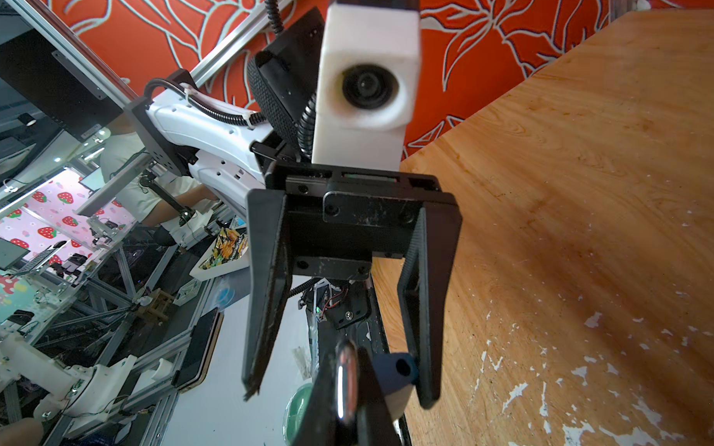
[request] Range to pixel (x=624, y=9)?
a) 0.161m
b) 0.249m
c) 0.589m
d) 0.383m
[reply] c
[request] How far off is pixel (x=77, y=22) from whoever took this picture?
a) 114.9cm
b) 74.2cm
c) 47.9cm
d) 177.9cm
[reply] c
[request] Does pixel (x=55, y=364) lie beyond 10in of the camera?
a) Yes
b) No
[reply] a
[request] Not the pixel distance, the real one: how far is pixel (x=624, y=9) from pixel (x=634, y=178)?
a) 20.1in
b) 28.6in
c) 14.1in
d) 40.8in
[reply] a
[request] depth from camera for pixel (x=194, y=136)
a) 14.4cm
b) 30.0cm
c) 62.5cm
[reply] b
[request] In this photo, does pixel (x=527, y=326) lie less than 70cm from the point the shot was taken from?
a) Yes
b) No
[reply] a
